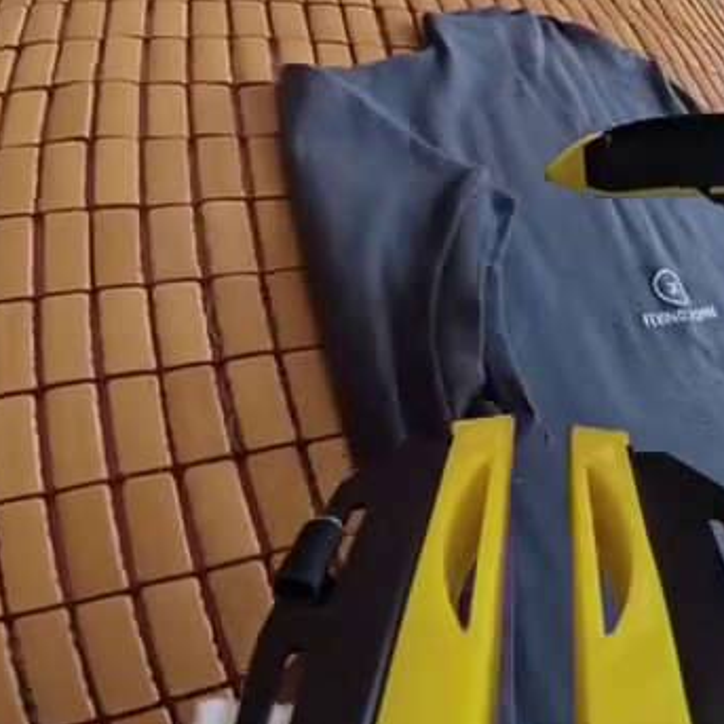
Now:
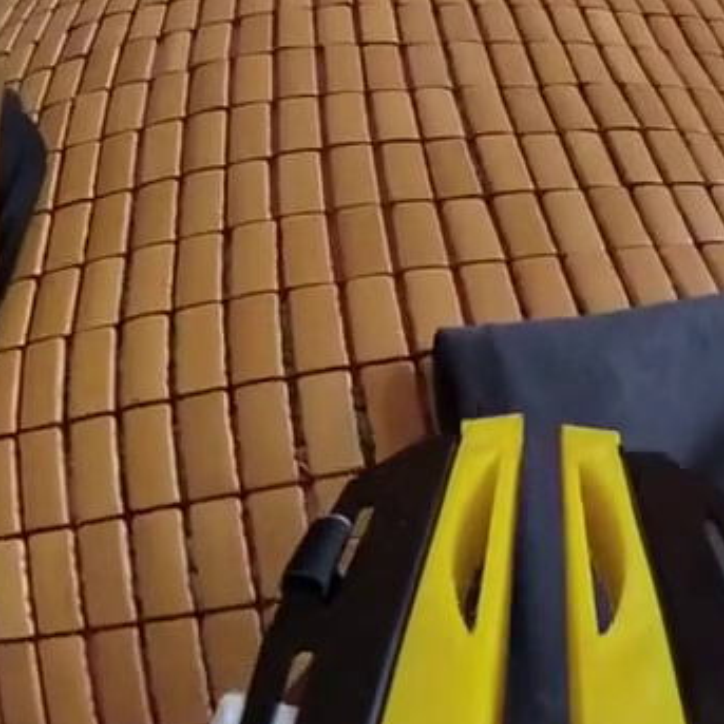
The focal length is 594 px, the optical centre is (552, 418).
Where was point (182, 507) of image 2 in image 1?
out of view
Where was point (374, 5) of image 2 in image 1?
[121, 133]
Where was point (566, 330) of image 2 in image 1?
hidden
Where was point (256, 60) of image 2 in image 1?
out of view
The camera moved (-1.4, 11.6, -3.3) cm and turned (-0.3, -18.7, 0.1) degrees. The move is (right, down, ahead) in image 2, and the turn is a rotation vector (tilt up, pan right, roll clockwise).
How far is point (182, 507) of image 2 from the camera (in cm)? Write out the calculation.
Match in image 1: out of view, so can't triangulate
Depth ≈ 19.3 cm
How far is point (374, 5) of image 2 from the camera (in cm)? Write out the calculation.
Match in image 1: (121, 133)
Lens distortion: too large to triangulate
Depth ≈ 29.9 cm
